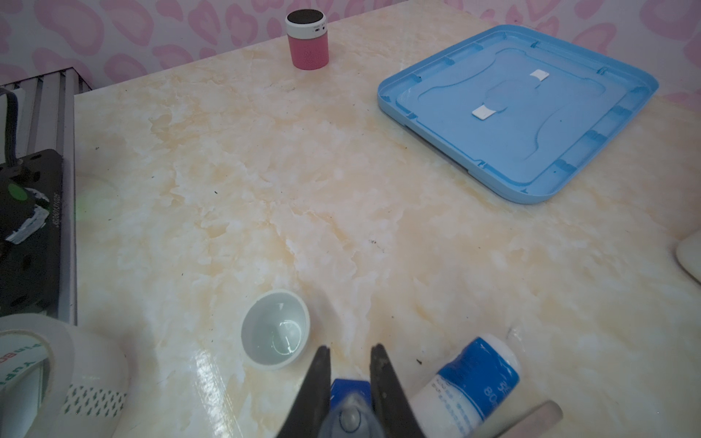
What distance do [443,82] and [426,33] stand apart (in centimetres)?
17.6

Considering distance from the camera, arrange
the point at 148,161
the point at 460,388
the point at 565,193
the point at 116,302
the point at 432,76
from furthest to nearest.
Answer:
1. the point at 432,76
2. the point at 148,161
3. the point at 565,193
4. the point at 116,302
5. the point at 460,388

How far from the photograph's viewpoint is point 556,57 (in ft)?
1.290

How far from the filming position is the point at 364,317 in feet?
0.630

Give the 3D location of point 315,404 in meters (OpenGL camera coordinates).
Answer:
(-0.009, -0.047, -0.066)

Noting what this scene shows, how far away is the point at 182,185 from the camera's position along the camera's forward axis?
267mm

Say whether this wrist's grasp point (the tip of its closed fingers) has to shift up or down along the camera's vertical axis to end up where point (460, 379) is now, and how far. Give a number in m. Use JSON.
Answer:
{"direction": "down", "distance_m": 0.037}

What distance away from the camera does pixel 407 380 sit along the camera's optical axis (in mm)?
169

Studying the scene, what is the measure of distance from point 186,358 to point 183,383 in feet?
0.049

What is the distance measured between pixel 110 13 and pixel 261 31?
0.783ft

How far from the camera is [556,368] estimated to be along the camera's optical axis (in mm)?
172

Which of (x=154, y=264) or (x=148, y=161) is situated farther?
(x=148, y=161)

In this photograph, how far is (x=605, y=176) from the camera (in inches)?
10.48

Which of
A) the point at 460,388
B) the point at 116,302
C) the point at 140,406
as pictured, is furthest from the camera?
the point at 116,302

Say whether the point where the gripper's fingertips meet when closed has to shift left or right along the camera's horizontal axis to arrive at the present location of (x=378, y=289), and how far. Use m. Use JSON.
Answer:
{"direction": "right", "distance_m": 0.026}

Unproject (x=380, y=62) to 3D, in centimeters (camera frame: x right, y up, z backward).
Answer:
(5.3, 24.0, -40.3)

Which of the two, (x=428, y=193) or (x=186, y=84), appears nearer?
(x=428, y=193)

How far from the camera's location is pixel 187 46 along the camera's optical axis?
0.464 m

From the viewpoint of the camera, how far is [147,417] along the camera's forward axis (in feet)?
0.525

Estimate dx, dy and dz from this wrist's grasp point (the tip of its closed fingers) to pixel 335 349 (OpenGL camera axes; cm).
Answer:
(-0.8, -3.9, -8.6)

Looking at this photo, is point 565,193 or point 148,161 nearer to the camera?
point 565,193

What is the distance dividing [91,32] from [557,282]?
695 millimetres

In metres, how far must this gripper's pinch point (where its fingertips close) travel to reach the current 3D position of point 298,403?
0.031

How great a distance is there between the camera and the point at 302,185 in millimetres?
264

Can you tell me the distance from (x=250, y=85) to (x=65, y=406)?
37.4 centimetres

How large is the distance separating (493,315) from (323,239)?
150 millimetres

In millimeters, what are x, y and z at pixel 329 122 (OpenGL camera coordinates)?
(-25, 119, -322)
